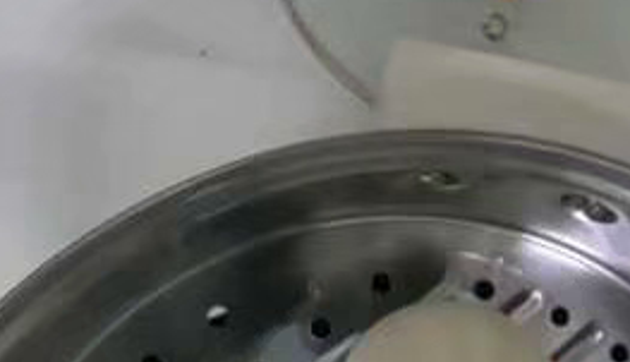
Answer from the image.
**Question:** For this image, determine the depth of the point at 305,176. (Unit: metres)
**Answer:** 0.199 m.

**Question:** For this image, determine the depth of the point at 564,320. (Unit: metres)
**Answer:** 0.263 m.

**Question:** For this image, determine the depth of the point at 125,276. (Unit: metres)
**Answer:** 0.215 m.

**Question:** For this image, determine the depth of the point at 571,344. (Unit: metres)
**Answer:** 0.259 m.

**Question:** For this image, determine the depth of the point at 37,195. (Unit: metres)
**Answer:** 0.421 m.

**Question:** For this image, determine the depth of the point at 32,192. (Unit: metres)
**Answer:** 0.421 m.

